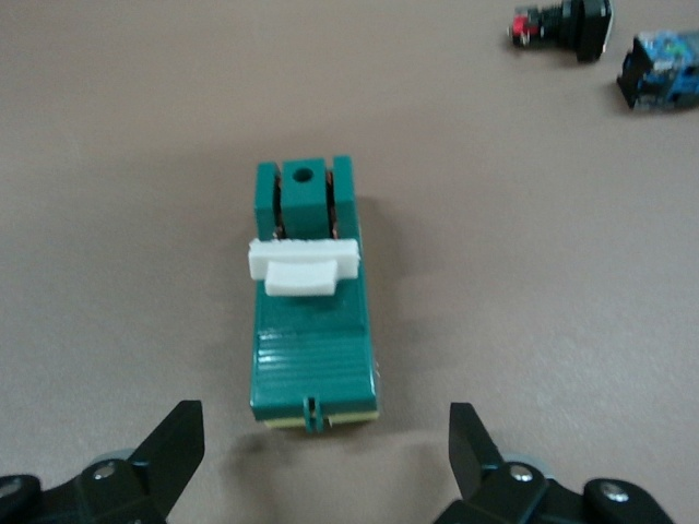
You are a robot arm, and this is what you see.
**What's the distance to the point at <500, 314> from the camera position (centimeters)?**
18.9 cm.

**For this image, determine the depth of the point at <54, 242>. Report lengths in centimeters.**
22.9 cm.

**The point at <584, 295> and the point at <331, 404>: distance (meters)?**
0.128 m.

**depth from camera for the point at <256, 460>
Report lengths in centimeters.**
16.1 cm.

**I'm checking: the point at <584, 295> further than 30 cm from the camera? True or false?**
False.

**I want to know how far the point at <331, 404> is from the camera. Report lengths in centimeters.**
14.3 cm.

